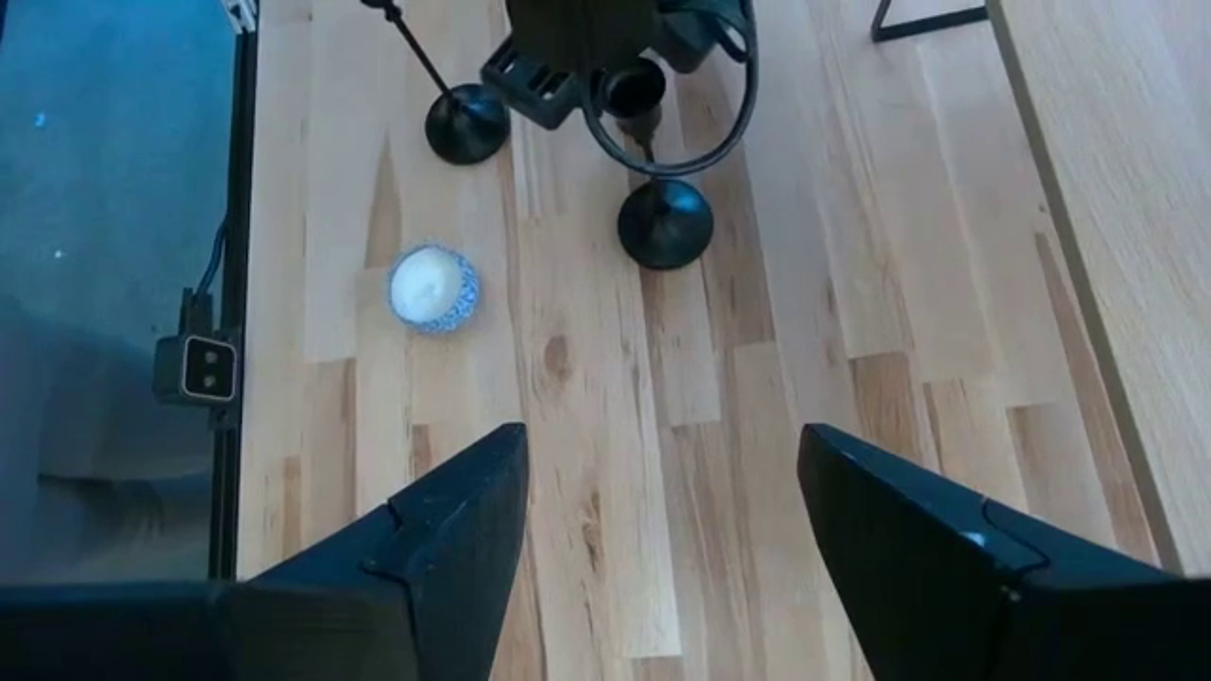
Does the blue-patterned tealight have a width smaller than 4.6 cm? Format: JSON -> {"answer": false}
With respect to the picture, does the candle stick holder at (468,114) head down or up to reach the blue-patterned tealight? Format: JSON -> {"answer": "down"}
